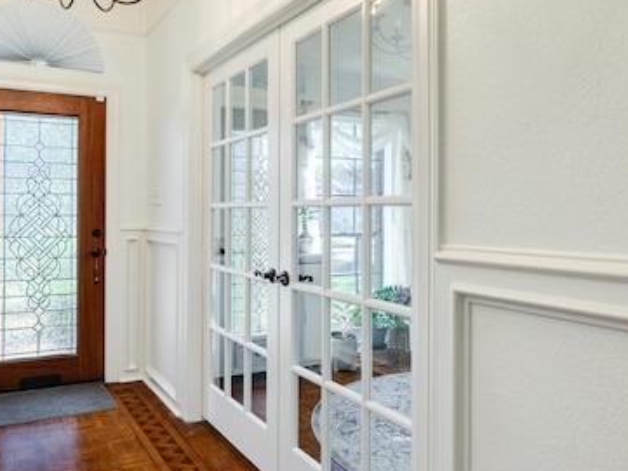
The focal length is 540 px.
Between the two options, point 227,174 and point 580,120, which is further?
point 227,174

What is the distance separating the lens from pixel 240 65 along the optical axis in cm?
246

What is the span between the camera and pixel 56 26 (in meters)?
3.23

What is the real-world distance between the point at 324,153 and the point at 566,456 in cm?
114

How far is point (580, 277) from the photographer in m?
1.12

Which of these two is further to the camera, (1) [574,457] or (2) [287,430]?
(2) [287,430]

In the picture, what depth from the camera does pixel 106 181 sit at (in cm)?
338

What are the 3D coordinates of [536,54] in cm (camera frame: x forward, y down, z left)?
(120, -38, -46)

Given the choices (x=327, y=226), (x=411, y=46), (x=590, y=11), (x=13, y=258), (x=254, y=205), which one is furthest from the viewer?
(x=13, y=258)

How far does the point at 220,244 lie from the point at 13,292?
1.47 m

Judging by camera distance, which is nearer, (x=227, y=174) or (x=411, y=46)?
(x=411, y=46)

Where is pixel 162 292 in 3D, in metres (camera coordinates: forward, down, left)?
(3.27, 0.36, 0.96)

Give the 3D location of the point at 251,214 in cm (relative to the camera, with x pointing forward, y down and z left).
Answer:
(246, -10, 30)

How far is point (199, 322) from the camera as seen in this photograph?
287 cm

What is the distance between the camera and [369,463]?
1774 mm

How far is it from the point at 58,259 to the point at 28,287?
248 mm

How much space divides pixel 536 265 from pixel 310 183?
995 mm

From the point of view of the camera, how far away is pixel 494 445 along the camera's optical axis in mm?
1335

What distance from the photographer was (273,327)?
224 centimetres

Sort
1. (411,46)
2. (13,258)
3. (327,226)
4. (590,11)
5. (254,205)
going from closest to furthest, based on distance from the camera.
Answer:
(590,11)
(411,46)
(327,226)
(254,205)
(13,258)

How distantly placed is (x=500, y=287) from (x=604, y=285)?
0.22 m

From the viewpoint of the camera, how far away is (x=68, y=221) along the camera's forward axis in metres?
3.29

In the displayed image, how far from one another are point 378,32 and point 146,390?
2634 mm
